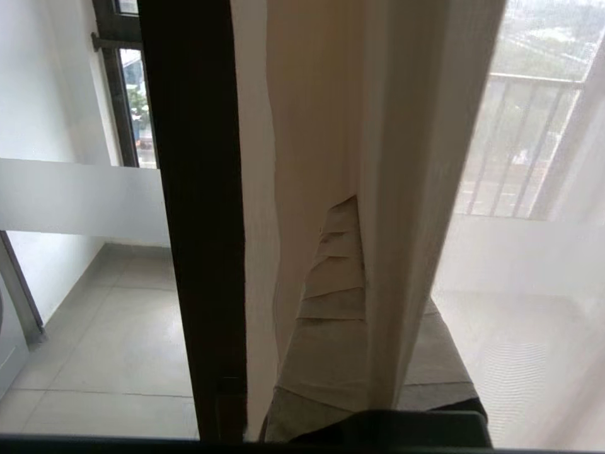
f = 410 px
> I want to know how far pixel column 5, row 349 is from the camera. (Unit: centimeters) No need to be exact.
147 centimeters
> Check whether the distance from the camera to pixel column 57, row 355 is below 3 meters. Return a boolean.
true
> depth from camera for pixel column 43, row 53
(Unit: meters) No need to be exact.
1.60 meters
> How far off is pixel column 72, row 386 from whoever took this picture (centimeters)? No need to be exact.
156 centimeters
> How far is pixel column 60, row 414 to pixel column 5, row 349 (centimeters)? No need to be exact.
30 centimeters
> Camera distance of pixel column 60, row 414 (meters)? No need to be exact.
1.47 meters
